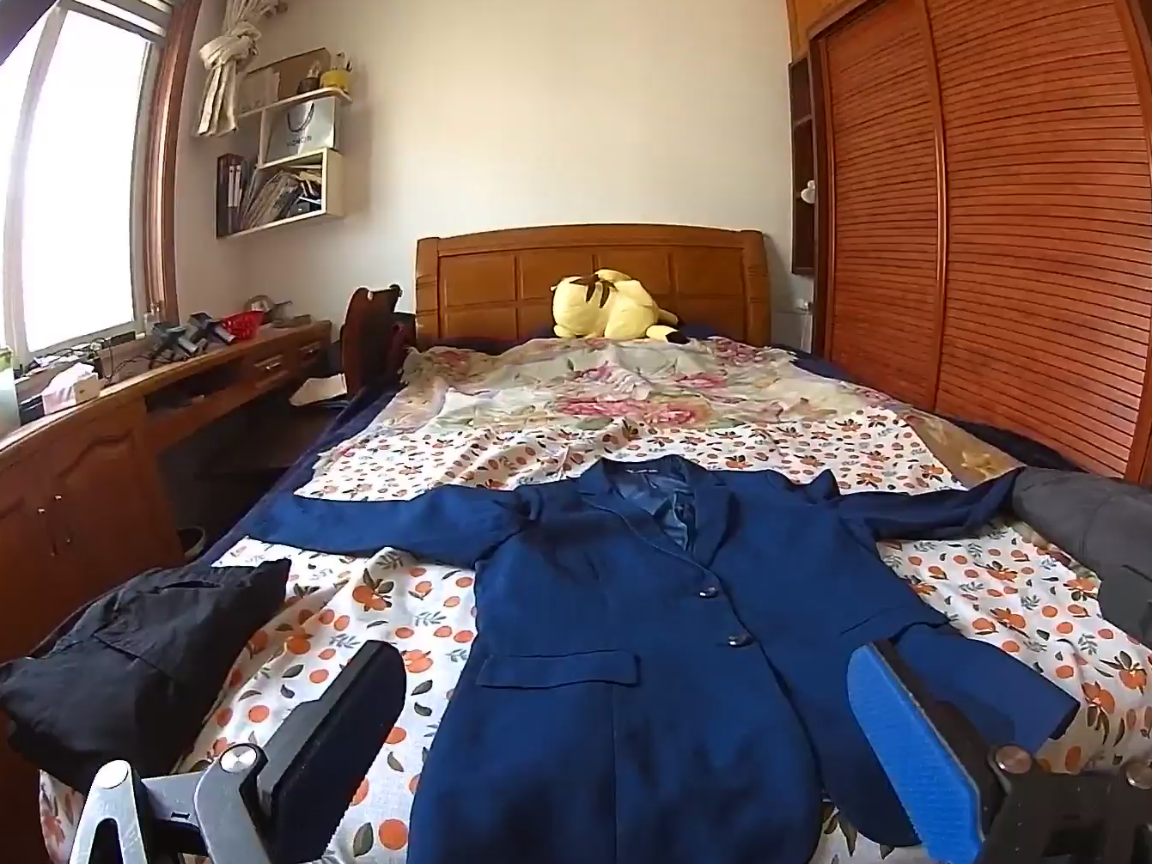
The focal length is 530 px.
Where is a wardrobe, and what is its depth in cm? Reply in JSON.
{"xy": [1032, 219], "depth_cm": 73.6}
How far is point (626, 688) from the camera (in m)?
0.367
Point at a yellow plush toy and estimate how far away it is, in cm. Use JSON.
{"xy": [606, 304], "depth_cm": 173.2}
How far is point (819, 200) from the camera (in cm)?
158.9
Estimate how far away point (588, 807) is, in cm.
26.7
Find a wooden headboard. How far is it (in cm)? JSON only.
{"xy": [478, 285], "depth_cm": 184.4}
